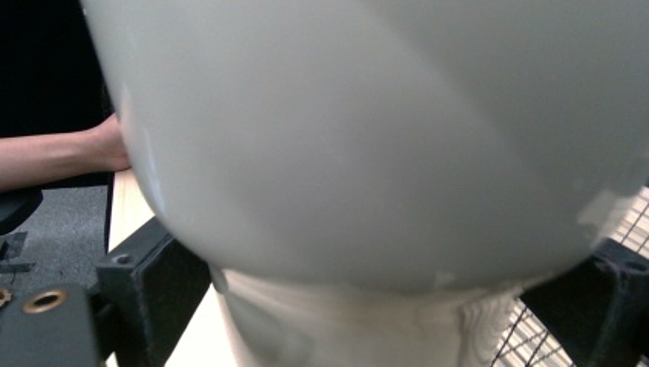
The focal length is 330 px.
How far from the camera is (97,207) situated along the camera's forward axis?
1368 millimetres

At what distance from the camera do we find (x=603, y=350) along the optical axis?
0.063m

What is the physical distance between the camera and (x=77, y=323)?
0.053m

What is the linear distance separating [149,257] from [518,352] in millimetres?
258

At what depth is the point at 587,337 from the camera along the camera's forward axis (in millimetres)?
66

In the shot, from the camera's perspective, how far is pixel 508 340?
237 millimetres

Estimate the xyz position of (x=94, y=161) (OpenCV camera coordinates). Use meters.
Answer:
(-0.269, -0.026, 0.387)

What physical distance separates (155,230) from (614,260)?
0.092 metres

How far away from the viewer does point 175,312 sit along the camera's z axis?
72 millimetres

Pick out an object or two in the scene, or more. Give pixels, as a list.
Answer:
- tumbler [368,138]

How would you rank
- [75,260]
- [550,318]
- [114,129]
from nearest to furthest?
[550,318] → [114,129] → [75,260]

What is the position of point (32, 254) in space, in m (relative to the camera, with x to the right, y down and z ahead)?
(-0.999, 0.246, 1.134)

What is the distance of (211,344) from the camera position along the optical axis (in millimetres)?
229

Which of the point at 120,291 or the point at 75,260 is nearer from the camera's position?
the point at 120,291

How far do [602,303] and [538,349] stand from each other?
211mm

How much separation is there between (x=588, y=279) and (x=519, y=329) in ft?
0.731

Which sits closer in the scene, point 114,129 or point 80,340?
point 80,340

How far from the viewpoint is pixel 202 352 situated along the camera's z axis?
224 mm
